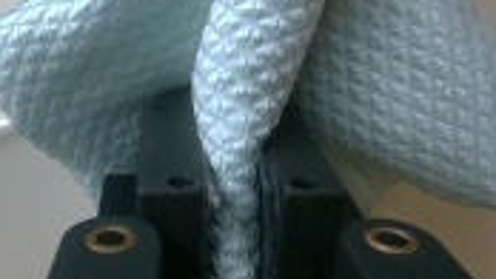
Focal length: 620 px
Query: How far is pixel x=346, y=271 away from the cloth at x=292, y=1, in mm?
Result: 36 mm
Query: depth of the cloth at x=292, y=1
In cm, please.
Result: Its depth is about 8.5 cm.
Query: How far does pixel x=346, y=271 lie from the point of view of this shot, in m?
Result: I'd say 0.071 m.
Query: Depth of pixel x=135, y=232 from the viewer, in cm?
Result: Somewhere near 7.1 cm.
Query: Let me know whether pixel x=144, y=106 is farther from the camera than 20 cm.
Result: No
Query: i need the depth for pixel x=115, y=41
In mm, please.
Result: I'd say 88 mm.
